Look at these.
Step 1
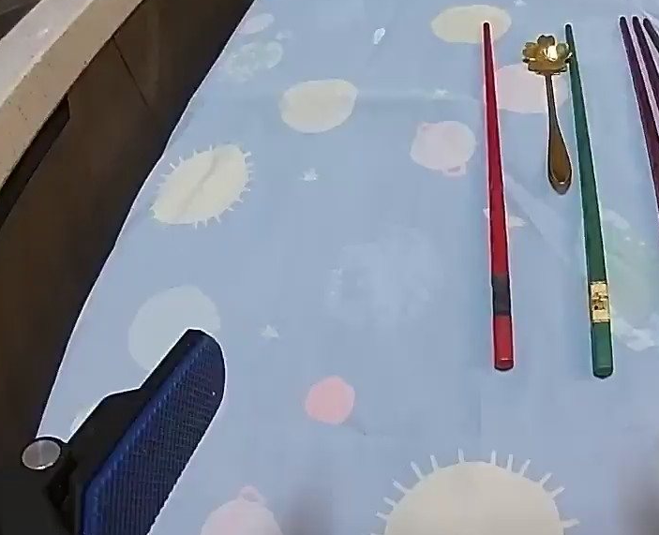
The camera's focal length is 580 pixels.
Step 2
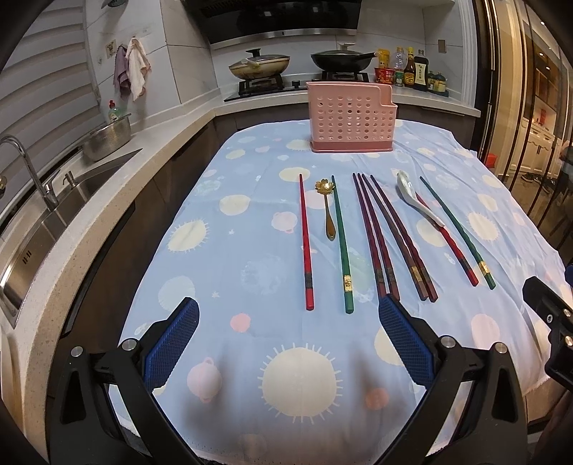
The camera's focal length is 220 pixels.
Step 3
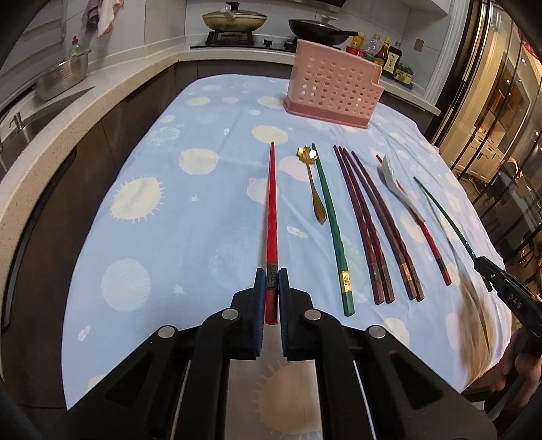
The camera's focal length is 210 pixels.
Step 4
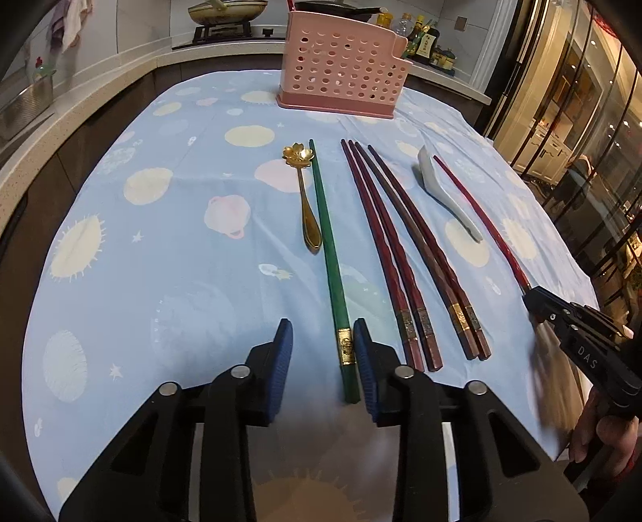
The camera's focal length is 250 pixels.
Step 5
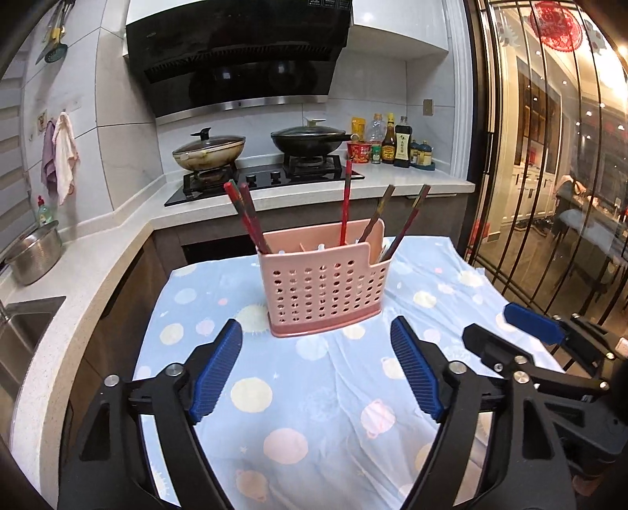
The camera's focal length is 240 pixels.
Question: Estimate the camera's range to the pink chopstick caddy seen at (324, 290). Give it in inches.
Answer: 12.6in

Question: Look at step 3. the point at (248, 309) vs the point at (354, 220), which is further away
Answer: the point at (354, 220)

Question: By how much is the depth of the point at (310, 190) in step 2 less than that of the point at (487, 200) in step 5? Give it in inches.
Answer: 21.5in

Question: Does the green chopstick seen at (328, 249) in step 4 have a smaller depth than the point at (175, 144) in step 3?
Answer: yes

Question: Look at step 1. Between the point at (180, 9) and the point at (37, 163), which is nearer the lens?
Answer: the point at (37, 163)

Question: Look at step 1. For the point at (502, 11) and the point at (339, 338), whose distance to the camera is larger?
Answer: the point at (502, 11)

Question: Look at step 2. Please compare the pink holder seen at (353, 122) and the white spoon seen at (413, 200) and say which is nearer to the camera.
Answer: the white spoon

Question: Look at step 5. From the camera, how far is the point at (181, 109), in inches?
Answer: 34.9in

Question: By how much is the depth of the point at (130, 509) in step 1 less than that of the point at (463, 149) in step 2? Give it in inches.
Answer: 14.0in

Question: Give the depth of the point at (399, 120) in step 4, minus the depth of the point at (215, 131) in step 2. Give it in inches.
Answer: -19.6in

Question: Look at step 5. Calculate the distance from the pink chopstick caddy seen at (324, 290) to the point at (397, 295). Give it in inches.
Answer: 6.7in

